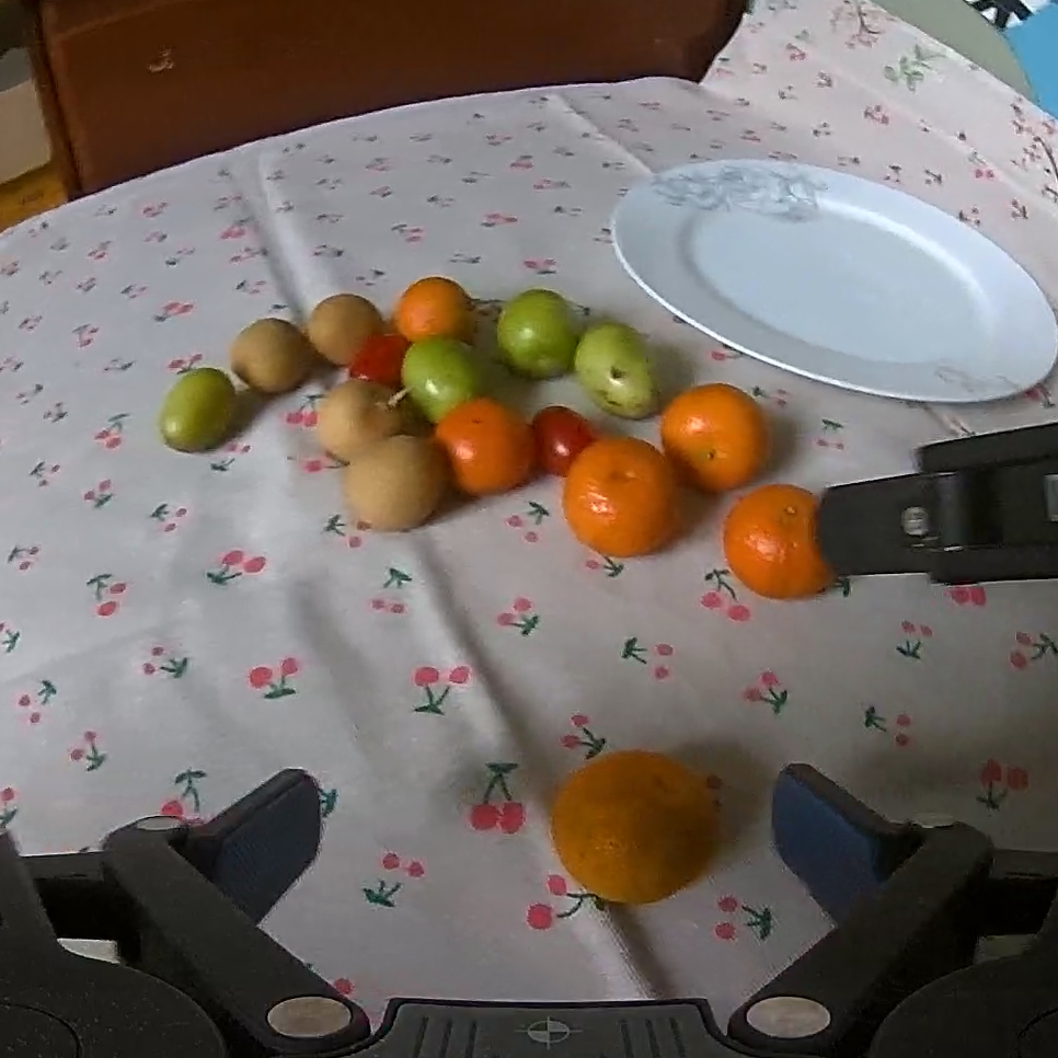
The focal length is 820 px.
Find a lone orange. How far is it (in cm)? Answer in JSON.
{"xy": [635, 840], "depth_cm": 15.8}
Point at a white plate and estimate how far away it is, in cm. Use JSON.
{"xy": [834, 286], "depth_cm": 33.3}
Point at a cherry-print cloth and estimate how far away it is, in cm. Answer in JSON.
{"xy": [111, 614], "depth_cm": 21.9}
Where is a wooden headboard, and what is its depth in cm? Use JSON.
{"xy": [375, 1], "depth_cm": 38.3}
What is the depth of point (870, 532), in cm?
13.3
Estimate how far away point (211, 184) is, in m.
0.389
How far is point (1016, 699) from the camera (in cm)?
20.6
